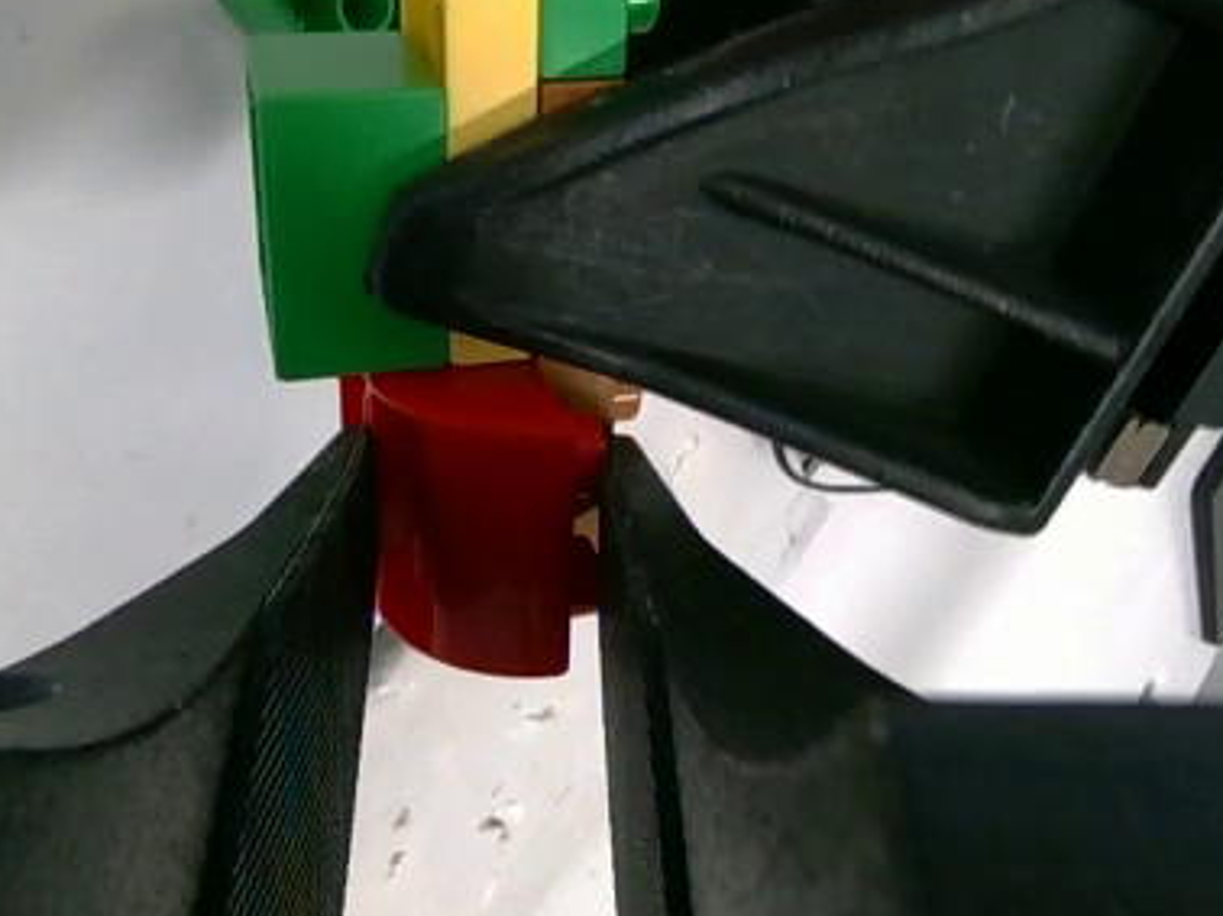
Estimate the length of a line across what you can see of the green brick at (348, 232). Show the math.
Physical span ≈ 3.7 cm
Edges: (346, 33), (351, 373)
Span in pixels = √((351 - 346)² + (373 - 33)²) = 340 px
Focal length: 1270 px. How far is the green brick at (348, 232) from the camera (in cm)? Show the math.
Distance = focal length · physical span / span in pixels = 1270 · 3.7 / 340 = 13.8 cm
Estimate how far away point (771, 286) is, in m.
0.13
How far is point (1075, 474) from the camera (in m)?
0.14
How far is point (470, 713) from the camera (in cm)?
32.6
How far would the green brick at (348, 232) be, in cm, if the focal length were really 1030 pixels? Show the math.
Distance = focal length · physical span / span in pixels = 1030 · 3.7 / 340 = 11.2 cm
